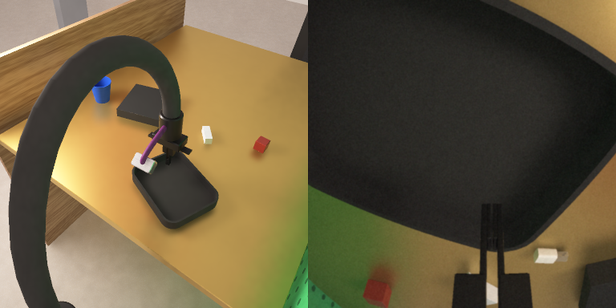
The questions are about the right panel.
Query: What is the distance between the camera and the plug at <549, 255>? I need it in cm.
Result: 23.7 cm.
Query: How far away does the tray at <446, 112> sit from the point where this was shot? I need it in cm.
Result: 16.1 cm.
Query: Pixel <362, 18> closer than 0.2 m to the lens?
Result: Yes.
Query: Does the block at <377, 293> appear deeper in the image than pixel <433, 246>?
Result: Yes.
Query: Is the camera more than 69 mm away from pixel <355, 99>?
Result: Yes.
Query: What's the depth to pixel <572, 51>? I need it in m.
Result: 0.126 m.
